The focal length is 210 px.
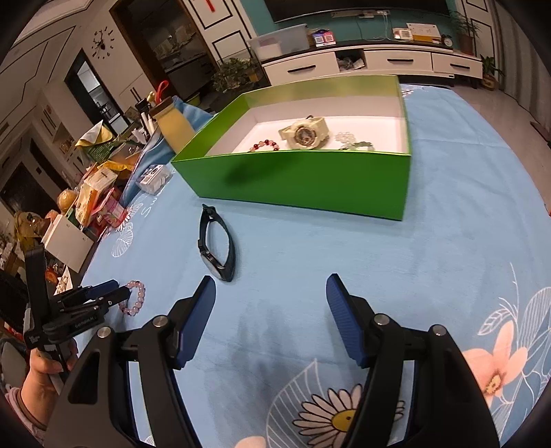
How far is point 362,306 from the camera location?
8.5cm

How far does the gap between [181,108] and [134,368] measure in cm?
56.4

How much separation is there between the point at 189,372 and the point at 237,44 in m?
2.27

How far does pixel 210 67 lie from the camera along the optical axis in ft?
9.54

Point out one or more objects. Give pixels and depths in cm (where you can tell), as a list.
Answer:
- green box (303, 193): 19.9 cm
- white cabinet (362, 60): 123.8 cm
- black wristwatch (215, 248)
- pale watch (303, 133): 26.0 cm
- red bead bracelet (265, 143)

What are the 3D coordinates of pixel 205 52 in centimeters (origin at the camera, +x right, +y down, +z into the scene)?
(-121.2, -309.4, 274.7)

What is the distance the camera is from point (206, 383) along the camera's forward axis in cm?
13.9

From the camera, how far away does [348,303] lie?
0.288 ft

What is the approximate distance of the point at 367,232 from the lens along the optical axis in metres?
0.18

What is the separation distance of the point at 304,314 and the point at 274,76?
184.9cm

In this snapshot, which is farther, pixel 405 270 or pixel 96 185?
pixel 96 185

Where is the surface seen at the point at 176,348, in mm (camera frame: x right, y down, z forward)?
(-36, 47, 64)

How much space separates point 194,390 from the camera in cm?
13.6

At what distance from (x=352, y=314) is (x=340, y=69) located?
1876mm

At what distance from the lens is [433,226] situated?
0.15 m

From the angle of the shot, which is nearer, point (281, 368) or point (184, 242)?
point (281, 368)

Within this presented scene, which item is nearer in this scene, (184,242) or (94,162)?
(184,242)

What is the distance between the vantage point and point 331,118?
0.31 metres
